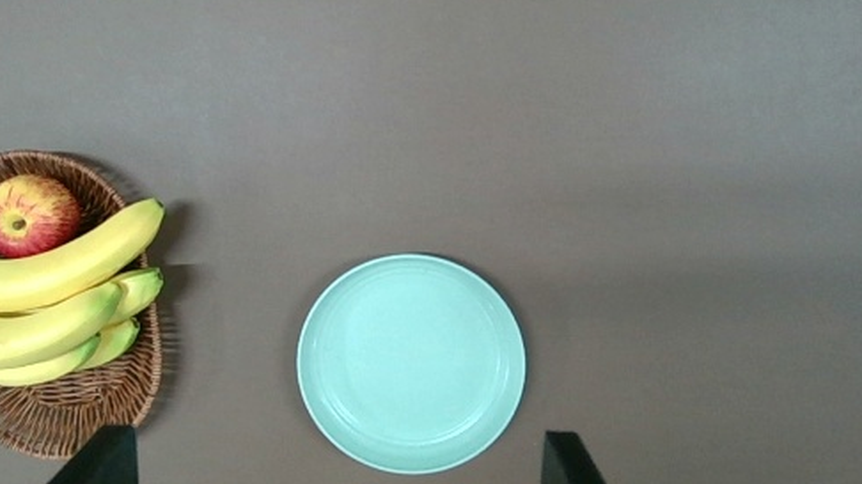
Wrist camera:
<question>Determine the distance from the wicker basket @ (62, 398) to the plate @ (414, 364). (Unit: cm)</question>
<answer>Estimated: 33.0 cm.</answer>
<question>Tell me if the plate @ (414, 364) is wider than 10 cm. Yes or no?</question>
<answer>Yes</answer>
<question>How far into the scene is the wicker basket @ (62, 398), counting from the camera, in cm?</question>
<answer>The camera is 63.8 cm from the wicker basket @ (62, 398).</answer>
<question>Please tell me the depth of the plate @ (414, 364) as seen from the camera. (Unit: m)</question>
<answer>I'd say 0.616 m.</answer>
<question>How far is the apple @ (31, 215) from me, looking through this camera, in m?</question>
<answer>Maybe 0.555 m.</answer>
